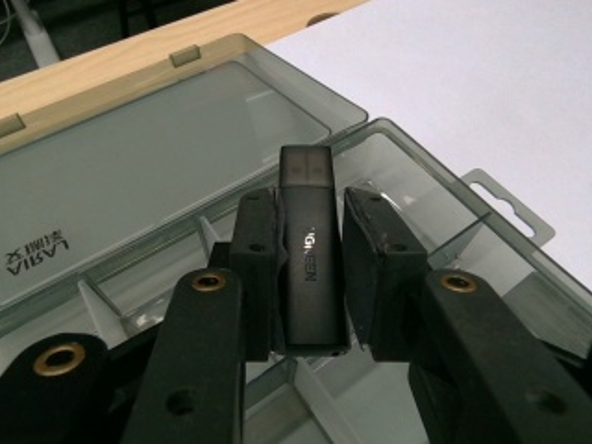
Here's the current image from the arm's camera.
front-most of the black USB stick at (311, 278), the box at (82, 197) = black USB stick
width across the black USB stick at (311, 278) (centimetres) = 1.2
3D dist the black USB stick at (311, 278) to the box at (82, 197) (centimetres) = 15.8
